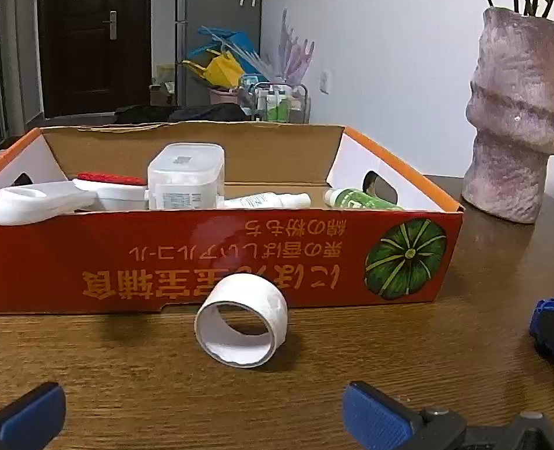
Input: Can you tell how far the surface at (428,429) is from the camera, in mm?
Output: Measured from the camera, the surface at (428,429) is 86 millimeters away.
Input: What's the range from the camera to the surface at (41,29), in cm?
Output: The depth of the surface at (41,29) is 370 centimeters.
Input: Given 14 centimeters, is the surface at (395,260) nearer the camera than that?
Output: Nope.
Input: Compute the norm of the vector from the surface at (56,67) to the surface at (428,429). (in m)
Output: Taking depth into account, the surface at (56,67) and the surface at (428,429) are 4.79 meters apart.
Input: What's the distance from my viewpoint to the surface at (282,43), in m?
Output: Seen from the camera, the surface at (282,43) lies at a depth of 2.30 meters.
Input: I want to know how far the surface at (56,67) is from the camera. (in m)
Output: The surface at (56,67) lies at roughly 3.93 meters from the camera.
